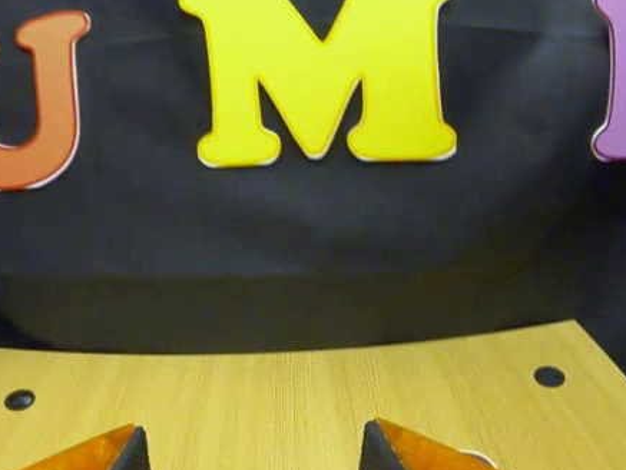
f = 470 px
The camera is separated from the point at <443, 295> by 0.520 m.
The scene depth at the point at <112, 240> is 0.458 m.
As far as I can tell, the point at <25, 126> is 0.401 m from the camera.
From the point at <443, 295> to the point at <186, 103> it is 0.373 m.
The range from the camera to the point at <186, 103> is 0.418 m.
